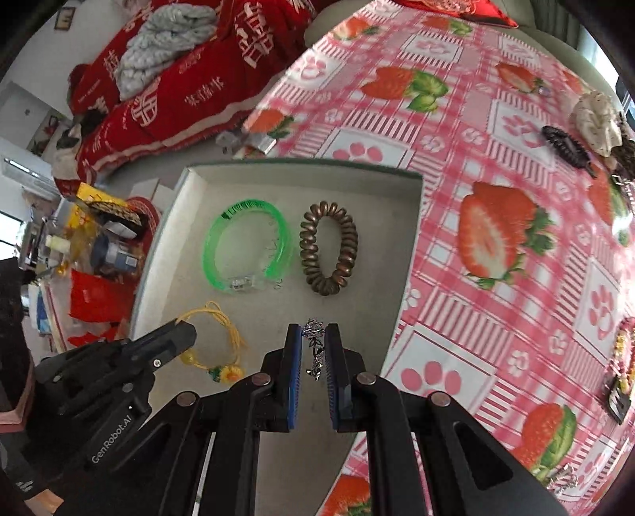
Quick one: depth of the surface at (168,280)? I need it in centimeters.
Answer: It's about 21.3 cm away.
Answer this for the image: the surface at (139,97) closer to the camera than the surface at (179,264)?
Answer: No.
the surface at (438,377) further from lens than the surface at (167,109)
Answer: No.
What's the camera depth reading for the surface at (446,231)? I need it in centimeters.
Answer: The camera is 14.7 cm from the surface at (446,231).
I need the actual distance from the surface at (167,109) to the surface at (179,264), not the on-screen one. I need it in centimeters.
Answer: About 109.5 cm apart.
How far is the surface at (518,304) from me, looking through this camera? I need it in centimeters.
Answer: 11.9 cm or so.
